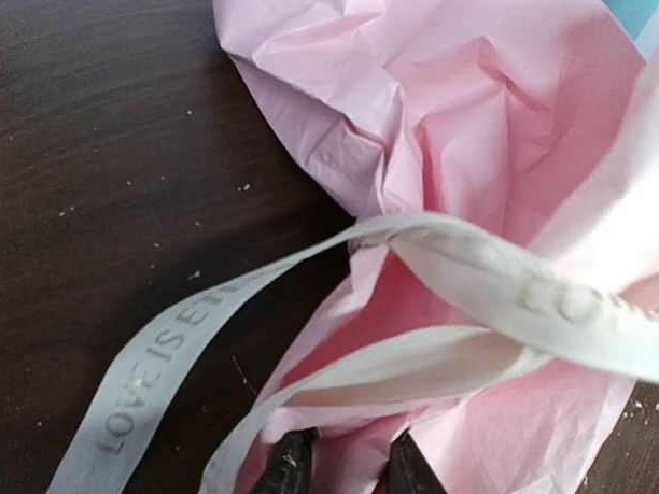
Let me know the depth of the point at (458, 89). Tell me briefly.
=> The distance from the camera to the point at (458, 89) is 4.8 in.
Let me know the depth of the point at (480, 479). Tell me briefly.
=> The distance from the camera to the point at (480, 479) is 3.2 in.
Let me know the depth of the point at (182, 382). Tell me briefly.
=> The distance from the camera to the point at (182, 382) is 4.5 in.
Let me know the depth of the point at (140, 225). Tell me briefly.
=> The distance from the camera to the point at (140, 225) is 5.4 in.
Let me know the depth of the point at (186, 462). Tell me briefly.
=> The distance from the camera to the point at (186, 462) is 4.0 in.
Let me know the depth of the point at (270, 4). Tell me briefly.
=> The distance from the camera to the point at (270, 4) is 5.6 in.
